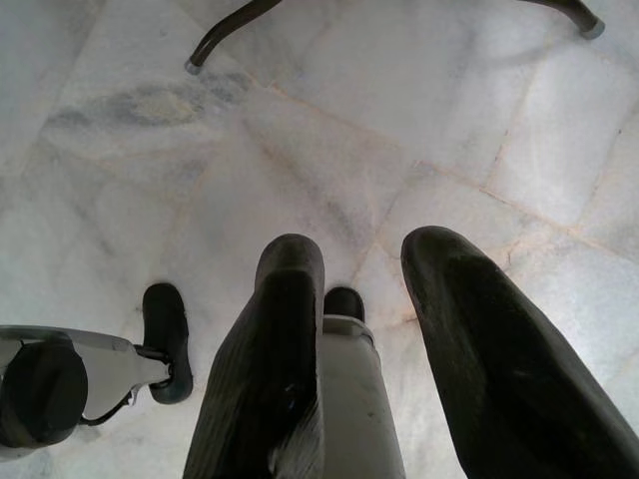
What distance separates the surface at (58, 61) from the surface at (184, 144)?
Approximately 11.4 inches.
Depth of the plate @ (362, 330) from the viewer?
I can't find the plate in this picture.
